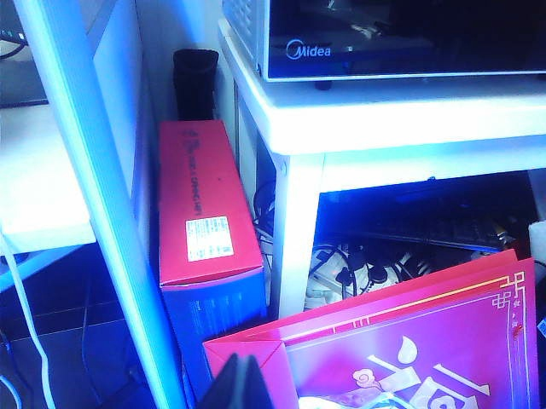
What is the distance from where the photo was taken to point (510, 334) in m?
0.49

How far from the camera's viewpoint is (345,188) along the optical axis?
1.401ft

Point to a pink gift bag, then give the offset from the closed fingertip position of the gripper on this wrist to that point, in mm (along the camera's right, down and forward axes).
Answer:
(410, 340), offset (168, 127, 379)

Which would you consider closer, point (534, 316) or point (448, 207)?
point (534, 316)

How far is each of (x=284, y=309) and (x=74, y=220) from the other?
29.7 centimetres

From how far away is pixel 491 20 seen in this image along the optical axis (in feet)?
1.22

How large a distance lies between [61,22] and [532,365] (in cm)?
62.9

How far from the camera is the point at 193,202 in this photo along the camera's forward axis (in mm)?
495

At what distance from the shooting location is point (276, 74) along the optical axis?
0.35 meters

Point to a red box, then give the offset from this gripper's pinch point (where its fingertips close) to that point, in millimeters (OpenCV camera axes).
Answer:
(205,231), offset (-79, -8, 358)

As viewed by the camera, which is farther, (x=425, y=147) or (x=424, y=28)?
(x=425, y=147)

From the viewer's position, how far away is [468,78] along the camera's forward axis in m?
0.43

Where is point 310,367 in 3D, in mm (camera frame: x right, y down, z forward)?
(36, 197, 471)

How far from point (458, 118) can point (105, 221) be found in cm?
33.8

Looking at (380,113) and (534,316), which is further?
(534,316)

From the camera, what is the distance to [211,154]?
23.19 inches

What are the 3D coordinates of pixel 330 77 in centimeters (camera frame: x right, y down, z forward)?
(4.6, -11.9, 35.8)

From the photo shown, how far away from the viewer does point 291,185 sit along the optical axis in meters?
0.41

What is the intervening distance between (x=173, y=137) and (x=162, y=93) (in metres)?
0.33
